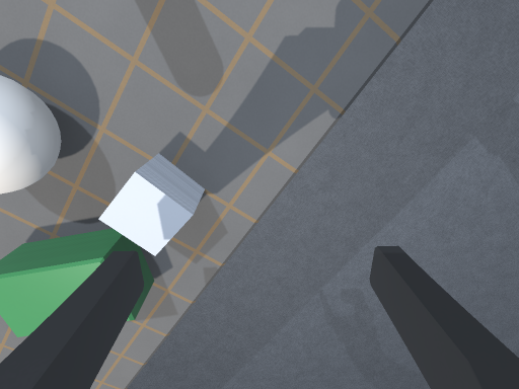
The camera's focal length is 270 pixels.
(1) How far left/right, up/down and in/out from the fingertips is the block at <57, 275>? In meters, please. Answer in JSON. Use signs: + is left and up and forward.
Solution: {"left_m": 0.082, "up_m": -0.016, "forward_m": 0.017}
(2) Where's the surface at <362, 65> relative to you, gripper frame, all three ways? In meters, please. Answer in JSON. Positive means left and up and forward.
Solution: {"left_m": -0.042, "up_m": 0.064, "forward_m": 0.042}
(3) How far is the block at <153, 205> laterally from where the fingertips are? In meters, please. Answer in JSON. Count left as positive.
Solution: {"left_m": 0.039}
